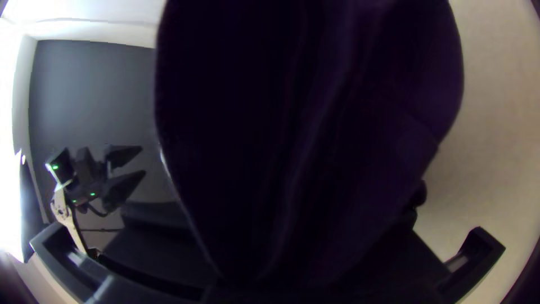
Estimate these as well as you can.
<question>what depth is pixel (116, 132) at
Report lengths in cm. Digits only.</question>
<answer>118.9</answer>
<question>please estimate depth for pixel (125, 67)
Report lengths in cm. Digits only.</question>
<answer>112.6</answer>
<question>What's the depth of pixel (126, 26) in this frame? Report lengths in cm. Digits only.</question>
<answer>71.0</answer>
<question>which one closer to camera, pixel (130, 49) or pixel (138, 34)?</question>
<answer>pixel (138, 34)</answer>
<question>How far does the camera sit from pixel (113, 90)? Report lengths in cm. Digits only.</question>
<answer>111.6</answer>
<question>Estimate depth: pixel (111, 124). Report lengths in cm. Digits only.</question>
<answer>115.4</answer>
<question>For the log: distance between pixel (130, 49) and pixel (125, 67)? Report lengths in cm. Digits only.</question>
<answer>14.7</answer>
